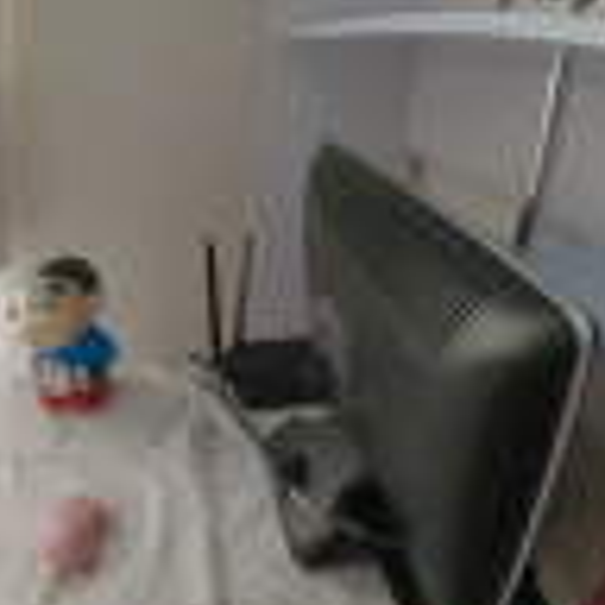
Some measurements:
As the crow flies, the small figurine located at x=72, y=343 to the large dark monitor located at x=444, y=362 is 565 mm.
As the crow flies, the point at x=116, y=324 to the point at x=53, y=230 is 244 mm.
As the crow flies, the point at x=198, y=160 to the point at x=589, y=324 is 876 mm.
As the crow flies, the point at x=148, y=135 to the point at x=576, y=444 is 876 mm.
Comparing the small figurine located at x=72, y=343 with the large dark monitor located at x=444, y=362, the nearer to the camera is the large dark monitor.
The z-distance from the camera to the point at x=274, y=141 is 977 mm.
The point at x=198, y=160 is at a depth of 1014 mm.
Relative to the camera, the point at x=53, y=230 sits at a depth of 996 mm.
